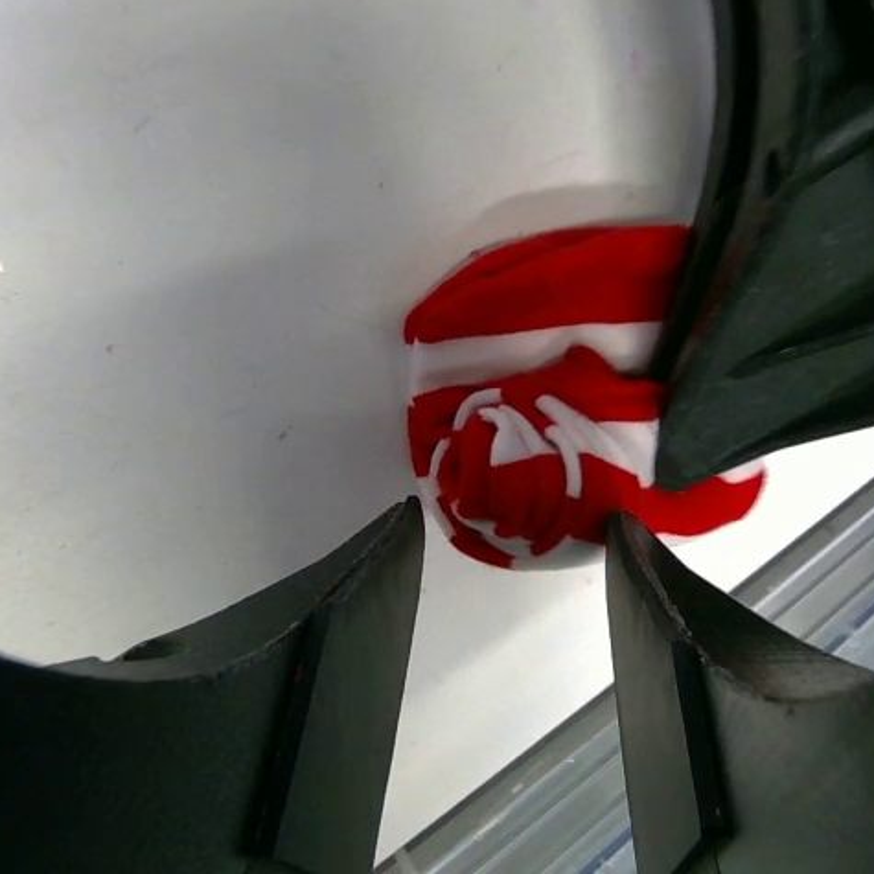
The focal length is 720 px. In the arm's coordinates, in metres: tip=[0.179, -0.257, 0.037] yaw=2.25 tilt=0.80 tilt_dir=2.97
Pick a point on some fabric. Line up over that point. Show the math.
Fabric: pixel (534, 413)
Going straight down, the gripper lands at: (498, 512)
Error right in the picture: about 0.012 m
Error up in the picture: about 0.018 m
Picture right, in the arm's axes = (cos(yaw), sin(yaw)) = (cos(2.25), sin(2.25)) = (-0.628, 0.778)
Picture up, in the arm's axes = (-sin(yaw), cos(yaw)) = (-0.778, -0.628)
Move = error right * picture right + error up * picture up = 0.012 * (-0.628, 0.778) + 0.018 * (-0.778, -0.628) = (-0.022, -0.002) m
Goal = tip + move = (0.179, -0.257) + (-0.022, -0.002) = (0.157, -0.259) m
Length of the move = sqrt((-0.022)^2 + (-0.002)^2) = 0.022 m
Lined up before the move (within 0.02 m)? 0.022 >= 0.02, so no
